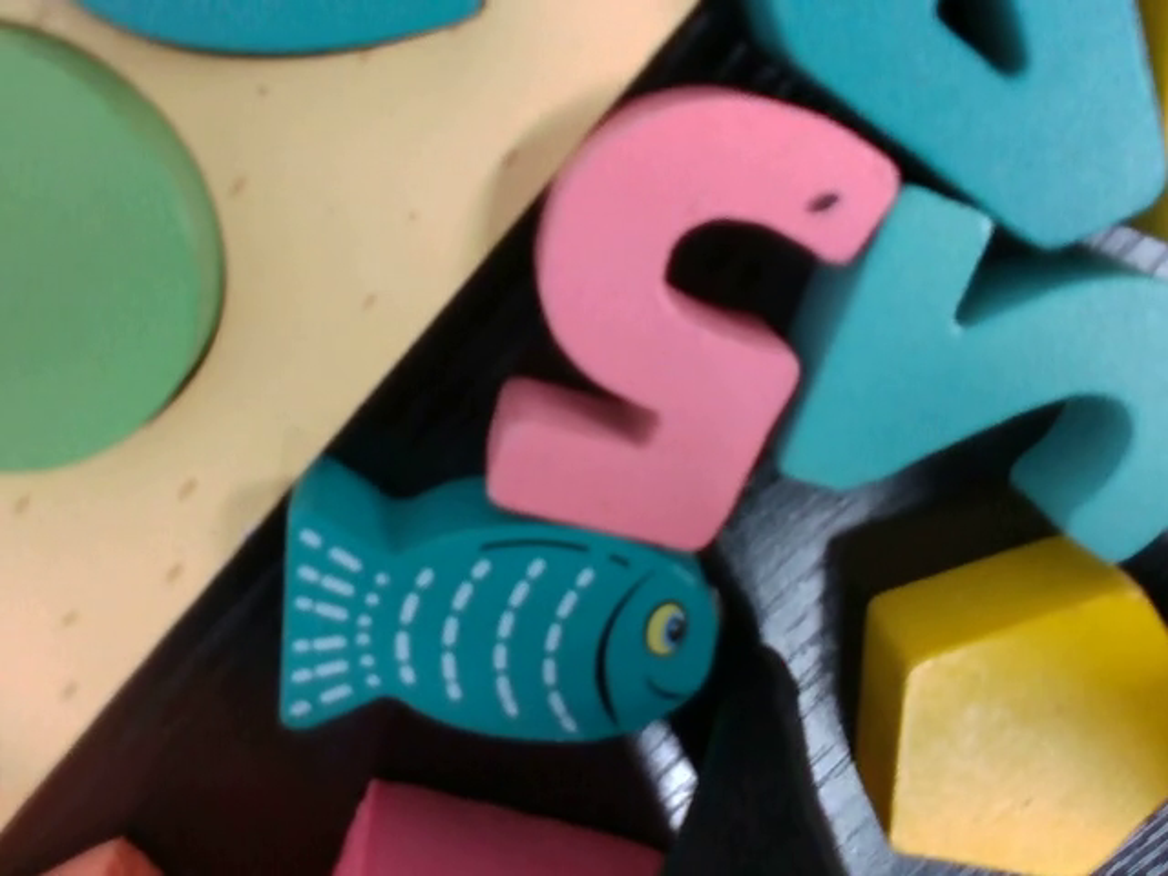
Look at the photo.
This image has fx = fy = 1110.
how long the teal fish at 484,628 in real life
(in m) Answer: I'd say 0.037 metres.
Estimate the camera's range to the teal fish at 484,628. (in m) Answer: About 0.095 metres.
